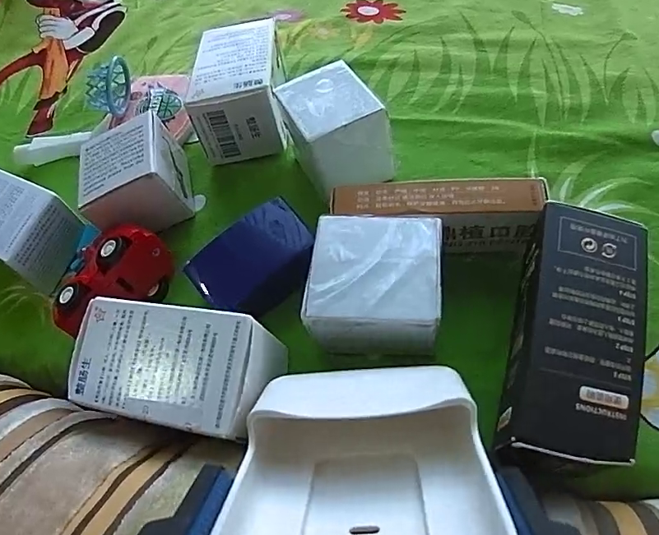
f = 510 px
what's the real distance the surface at <586, 29> to the white plastic holder at pixel <363, 487>
No need to be exact. Don't use digits.
thirty centimetres
How much distance separates the camera from the surface at <527, 99>? No need to be exact. Don't use digits.
twenty-four centimetres
Give me the range from the camera to the white plastic holder at pixel <363, 487>. No need to be exact. Don't use digits.
twelve centimetres
Can you estimate how far the surface at <550, 279> is from the surface at <576, 154>? No need to be exact. Don't use digits.
ten centimetres
Relative to the camera, is the surface at <368, 61> nearer than the surface at <576, 154>?
no
So how far is the surface at <211, 103> from the surface at <527, 99>? No need to be exact. Don't use digits.
fifteen centimetres
Where along the depth axis is the surface at <550, 279>, counting from the camera? No need to be exact. Don't use digits.
fifteen centimetres
